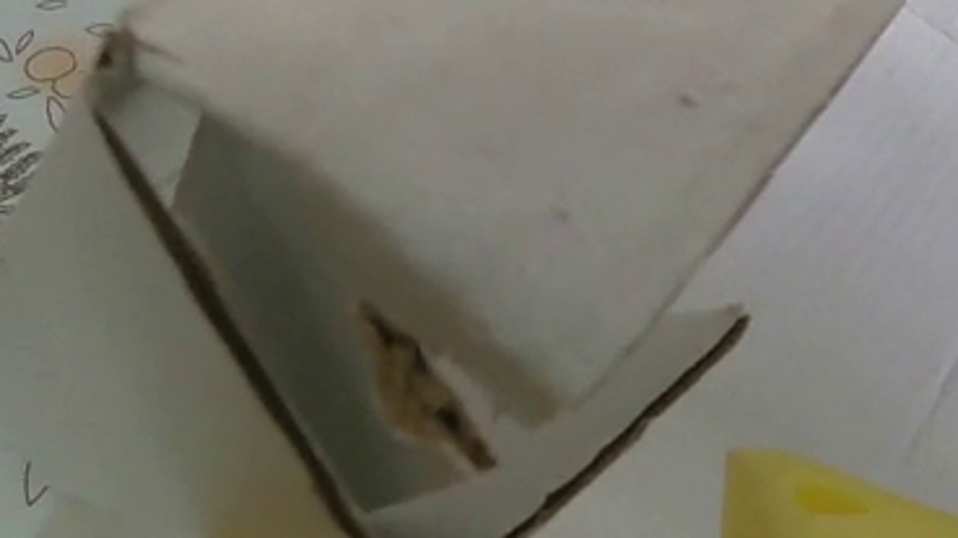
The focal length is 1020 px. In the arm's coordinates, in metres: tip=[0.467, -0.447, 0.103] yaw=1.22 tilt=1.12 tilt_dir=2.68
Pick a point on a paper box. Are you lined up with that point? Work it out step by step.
Paper box: pixel (580, 81)
Going straight down, the gripper lands at: (607, 504)
Offset right in the image ≈ -0.015 m
Offset up in the image ≈ -0.001 m
Image right, in the arm's axes = (cos(yaw), sin(yaw)) = (cos(1.22), sin(1.22)) = (0.344, 0.939)
Image up, in the arm's axes = (-sin(yaw), cos(yaw)) = (-0.939, 0.344)
Move = offset right × image right + offset up × image up = -0.015 × (0.344, 0.939) + (-0.001) × (-0.939, 0.344) = (-0.004, -0.014) m
Goal = tip + move = (0.467, -0.447) + (-0.004, -0.014) = (0.463, -0.461) m
Distance to move = √((-0.004)² + (-0.014)²) = 0.015 m
Lined up (within 0.02 m)? 0.015 < 0.02, so yes
